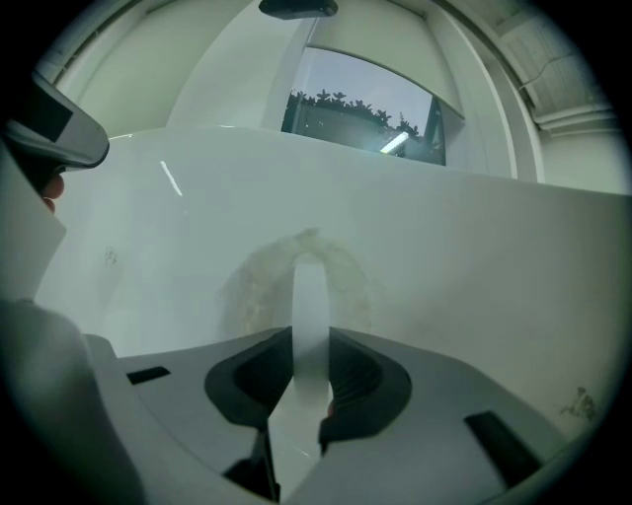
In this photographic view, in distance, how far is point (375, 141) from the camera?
0.609 meters

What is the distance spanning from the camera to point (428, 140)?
0.603m

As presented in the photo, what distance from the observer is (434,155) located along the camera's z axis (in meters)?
0.620

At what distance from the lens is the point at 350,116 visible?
0.559m

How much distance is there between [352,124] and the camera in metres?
0.575
